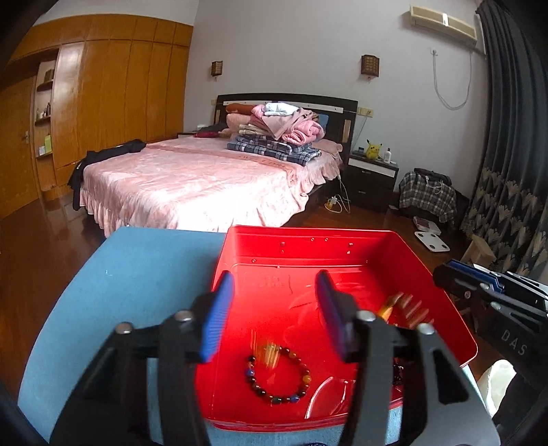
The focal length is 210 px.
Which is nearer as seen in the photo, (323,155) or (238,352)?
(238,352)

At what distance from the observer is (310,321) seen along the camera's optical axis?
22.5cm

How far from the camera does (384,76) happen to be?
159.3 cm

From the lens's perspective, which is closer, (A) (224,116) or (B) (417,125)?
(B) (417,125)

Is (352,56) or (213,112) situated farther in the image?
(213,112)

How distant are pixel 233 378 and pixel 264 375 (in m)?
0.03

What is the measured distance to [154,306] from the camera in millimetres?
216

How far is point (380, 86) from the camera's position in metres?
1.68

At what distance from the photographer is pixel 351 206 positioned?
1.92 m

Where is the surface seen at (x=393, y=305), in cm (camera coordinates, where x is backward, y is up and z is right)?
(-24.2, -11.0, 16.3)

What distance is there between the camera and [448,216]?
1.57 meters

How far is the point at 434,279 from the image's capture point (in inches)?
4.91

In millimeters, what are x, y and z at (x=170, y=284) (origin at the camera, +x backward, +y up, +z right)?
(-252, -80, -141)

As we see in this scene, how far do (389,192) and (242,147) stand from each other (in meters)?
1.35

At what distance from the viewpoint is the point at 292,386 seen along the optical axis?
152mm

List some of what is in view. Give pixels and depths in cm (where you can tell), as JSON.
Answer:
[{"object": "nightstand", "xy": [373, 172], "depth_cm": 173.4}, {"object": "wardrobe", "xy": [103, 103]}, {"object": "blue cloth-covered table", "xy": [137, 274], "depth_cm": 25.4}, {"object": "multicoloured bead bracelet", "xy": [279, 376]}, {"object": "red metal box", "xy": [343, 254], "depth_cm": 30.4}]

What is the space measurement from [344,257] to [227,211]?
19.67 inches

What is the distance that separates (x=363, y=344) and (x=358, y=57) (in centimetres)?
259.1
